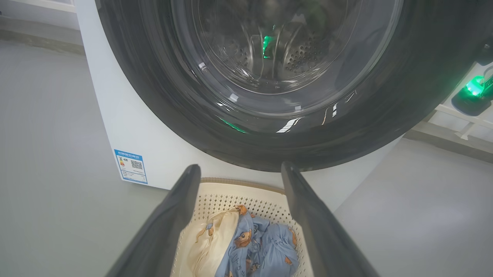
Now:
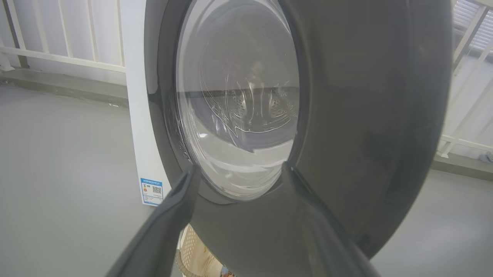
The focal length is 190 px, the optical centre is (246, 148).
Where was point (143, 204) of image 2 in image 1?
[123, 181]
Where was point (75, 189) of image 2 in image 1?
[41, 159]
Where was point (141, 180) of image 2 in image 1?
[116, 152]
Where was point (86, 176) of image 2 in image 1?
[55, 143]
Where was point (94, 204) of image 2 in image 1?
[62, 178]
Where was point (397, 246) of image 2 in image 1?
[416, 238]
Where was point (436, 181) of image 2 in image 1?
[454, 164]
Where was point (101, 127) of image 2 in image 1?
[79, 84]
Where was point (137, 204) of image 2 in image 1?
[116, 181]
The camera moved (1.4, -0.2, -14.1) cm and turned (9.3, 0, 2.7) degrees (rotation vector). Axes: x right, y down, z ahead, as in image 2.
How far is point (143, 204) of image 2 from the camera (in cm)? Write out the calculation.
In image 1: (123, 181)
Lens distortion: small
Corrected for the turn = (123, 181) rotated by (-9.3, 0, -2.7) degrees = (120, 220)
Parallax in x = 120 - 143 = -23 px
Pixels from centre = 120 - 246 = -126 px
Depth = (focal length * move right - pixels from centre * move ahead) / parallax = (190 * 1.4 - (-126) * (-14.1)) / (-23) = (266 - 1776.6) / (-23) = -1510.6 / (-23) = 65.7 cm
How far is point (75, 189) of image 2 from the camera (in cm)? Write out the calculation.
In image 1: (41, 159)
Lens distortion: too large to triangulate
Estimated depth: about 65.3 cm
